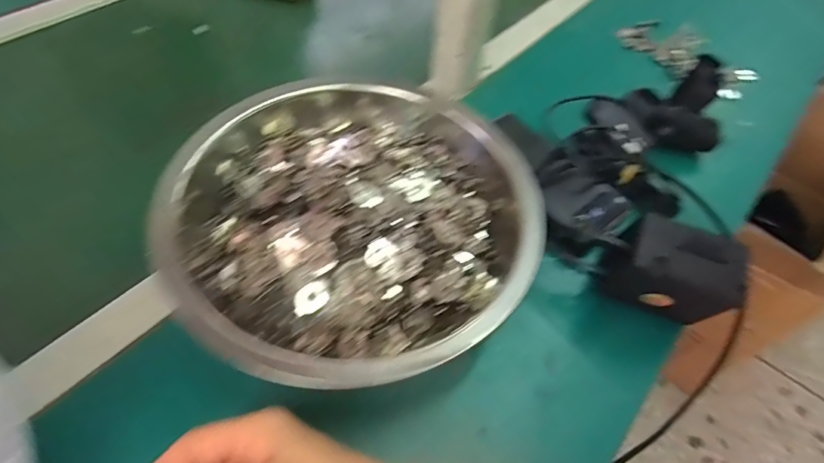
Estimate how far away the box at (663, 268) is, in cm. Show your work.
Edge pixels: (602, 255), (743, 299)
Actual size: about 11.1 cm
Size in pixels = sqrt((743 - 602)^2 + (299 - 255)^2) = 148 px
Focal length: about 460 px
Depth = focal length * actual size / size in pixels = 460 * 11.1 / 148 = 34.5 cm
